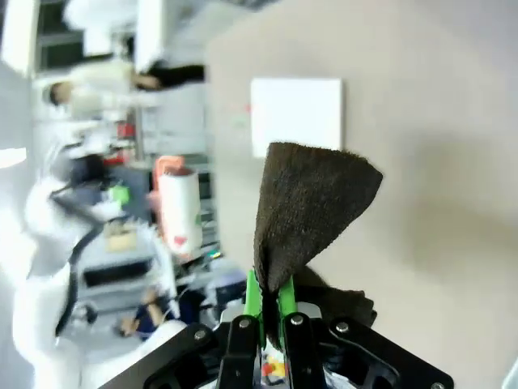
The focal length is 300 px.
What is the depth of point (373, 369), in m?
0.077
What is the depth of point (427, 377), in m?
0.066
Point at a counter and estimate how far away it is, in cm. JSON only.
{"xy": [437, 162], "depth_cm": 26.7}
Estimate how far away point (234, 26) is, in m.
0.568
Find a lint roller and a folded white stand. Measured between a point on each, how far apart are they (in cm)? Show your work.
Lint roller: pixel (180, 214), depth ≈ 34.4 cm
Folded white stand: pixel (297, 113), depth ≈ 38.8 cm
Gap across the image ≈ 19.8 cm
Depth gap = 38.8 - 34.4 = 4.4 cm
Total distance = √(gap across the image² + depth gap²) = √(19.8² + 4.4²) = 20.3 cm
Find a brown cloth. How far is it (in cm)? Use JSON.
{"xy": [312, 203], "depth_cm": 12.0}
